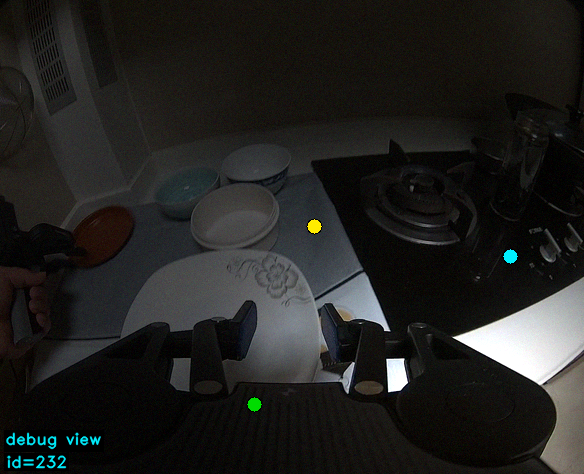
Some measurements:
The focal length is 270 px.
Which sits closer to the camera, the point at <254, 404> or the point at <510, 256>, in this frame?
the point at <254, 404>

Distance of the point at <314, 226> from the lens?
around 387 mm

